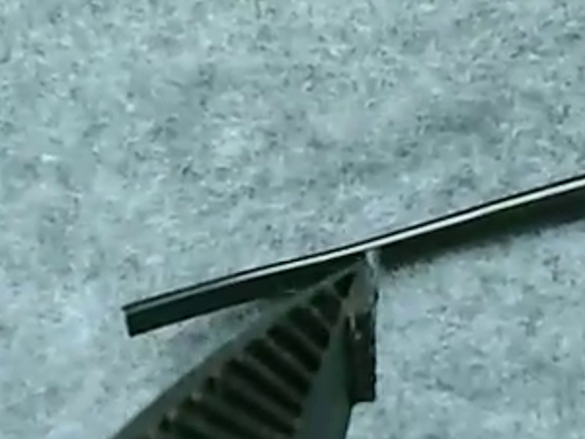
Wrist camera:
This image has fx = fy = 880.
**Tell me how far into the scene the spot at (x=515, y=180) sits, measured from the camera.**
Approx. 13.8 centimetres.

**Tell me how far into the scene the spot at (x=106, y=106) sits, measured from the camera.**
Approx. 15.5 centimetres.

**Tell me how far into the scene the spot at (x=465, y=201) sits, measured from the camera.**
Approx. 14.0 centimetres.

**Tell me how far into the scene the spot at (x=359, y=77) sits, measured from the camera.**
Approx. 14.2 centimetres.

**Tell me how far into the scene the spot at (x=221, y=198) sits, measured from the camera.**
Approx. 15.0 centimetres.

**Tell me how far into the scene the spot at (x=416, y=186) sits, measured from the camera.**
Approx. 14.2 centimetres.

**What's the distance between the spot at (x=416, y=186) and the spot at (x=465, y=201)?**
Approx. 0.8 centimetres.

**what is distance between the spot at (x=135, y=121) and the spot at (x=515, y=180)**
Approx. 6.4 centimetres.

